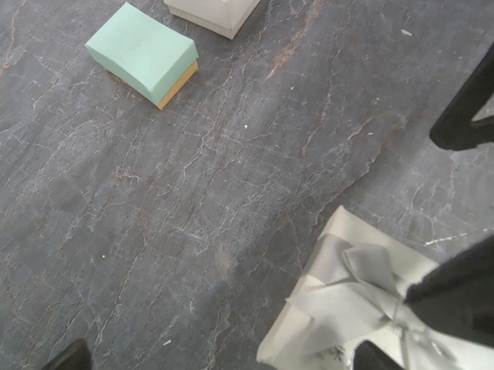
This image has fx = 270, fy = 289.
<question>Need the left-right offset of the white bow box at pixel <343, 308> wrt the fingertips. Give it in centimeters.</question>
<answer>right by 4.8</answer>
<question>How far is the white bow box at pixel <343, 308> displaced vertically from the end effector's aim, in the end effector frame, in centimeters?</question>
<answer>up by 0.1</answer>
